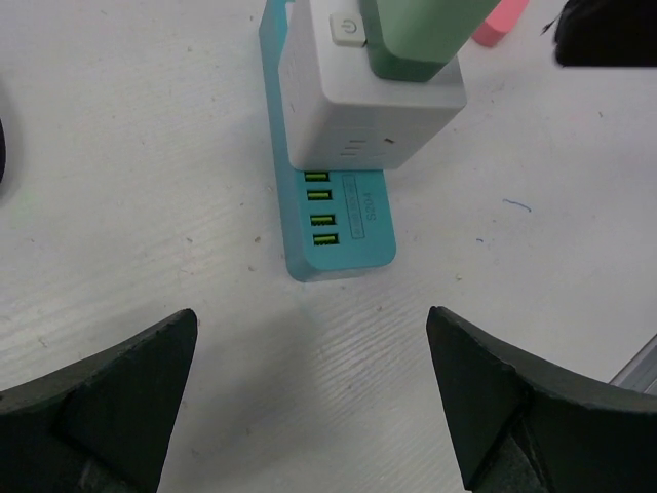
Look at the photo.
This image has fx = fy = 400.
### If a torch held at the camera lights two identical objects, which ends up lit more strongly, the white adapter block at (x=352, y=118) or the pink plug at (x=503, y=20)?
the white adapter block

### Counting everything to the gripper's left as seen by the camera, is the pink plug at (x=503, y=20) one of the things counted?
no

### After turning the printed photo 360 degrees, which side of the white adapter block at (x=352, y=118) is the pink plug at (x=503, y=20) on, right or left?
right

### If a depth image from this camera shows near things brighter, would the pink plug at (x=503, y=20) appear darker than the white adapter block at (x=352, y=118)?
yes

